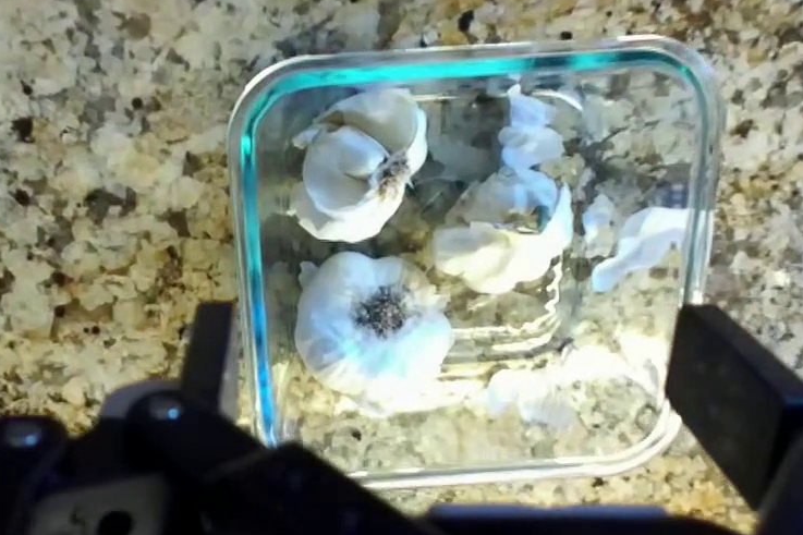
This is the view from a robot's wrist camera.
Prompt: Which would you need a bigger bag to carry, the bowl @ [537, 404] or the garlic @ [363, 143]?
Response: the bowl

Prompt: With only a small cloth at hand, which would be harder to cover completely, the garlic or the bowl @ [537, 404]?
Response: the bowl

